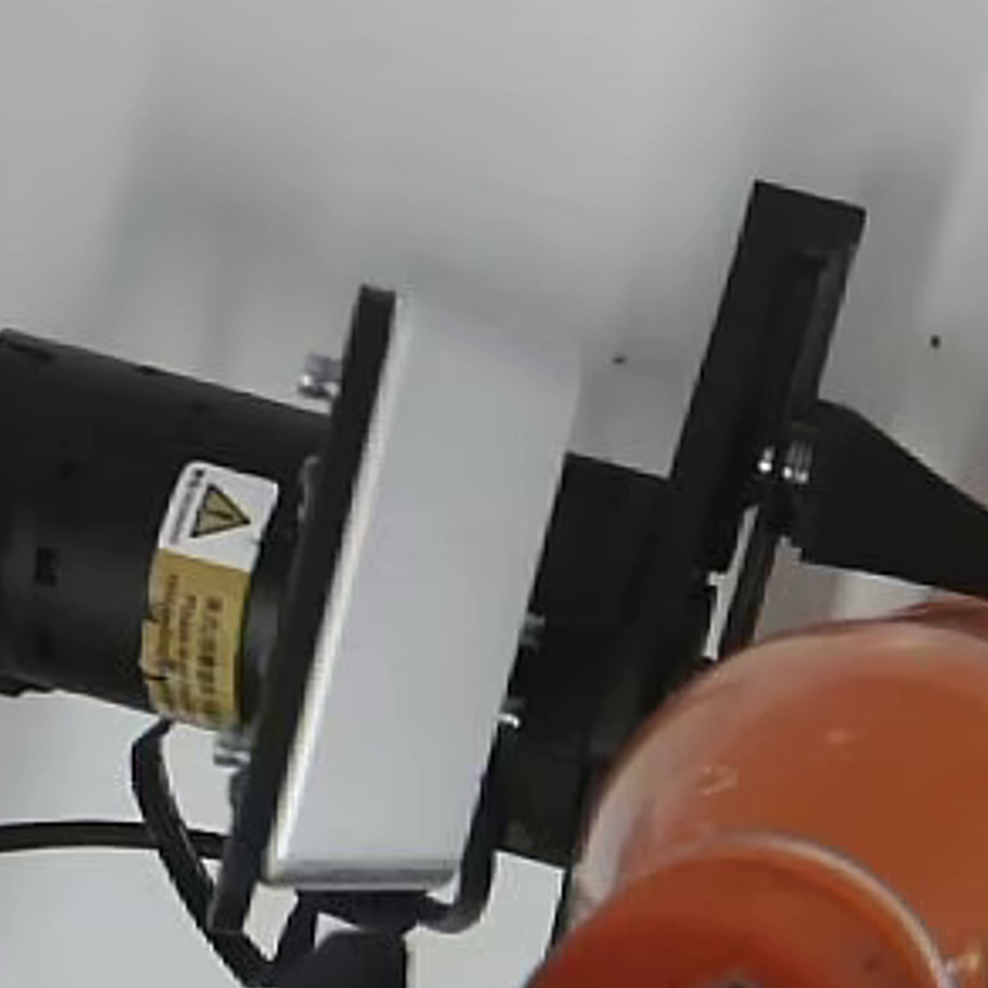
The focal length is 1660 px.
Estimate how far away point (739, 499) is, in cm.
30.5
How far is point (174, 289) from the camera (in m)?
0.436
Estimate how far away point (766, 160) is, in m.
0.386
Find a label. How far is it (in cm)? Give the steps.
Location: (218, 512)
Edge pixels: (181, 719), (226, 469)
Span in pixels = √((226 - 181)² + (719 - 469)²) = 254 px
True span ≈ 5.1 cm
Depth = focal length · true span / span in pixels = 1660 · 5.1 / 254 = 33.3 cm
